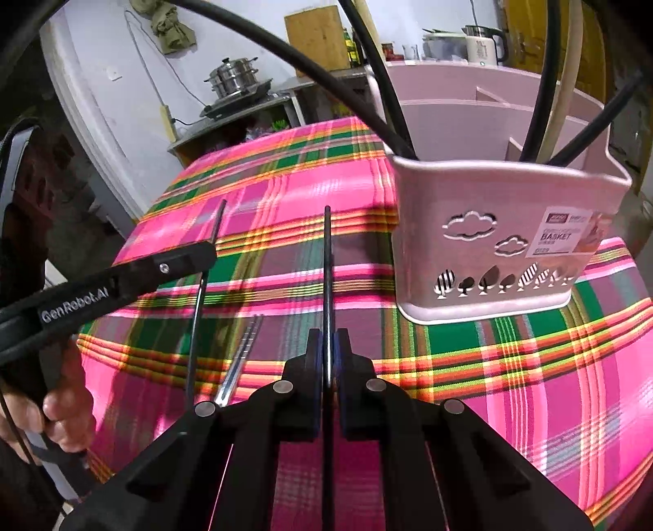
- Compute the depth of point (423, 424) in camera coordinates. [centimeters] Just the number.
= 6.4
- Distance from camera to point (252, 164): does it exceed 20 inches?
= Nope.
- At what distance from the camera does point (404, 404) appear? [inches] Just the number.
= 2.8
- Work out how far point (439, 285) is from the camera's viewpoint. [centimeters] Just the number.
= 13.1
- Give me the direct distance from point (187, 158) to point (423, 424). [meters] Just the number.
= 1.595
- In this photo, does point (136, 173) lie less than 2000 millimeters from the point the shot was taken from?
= Yep.
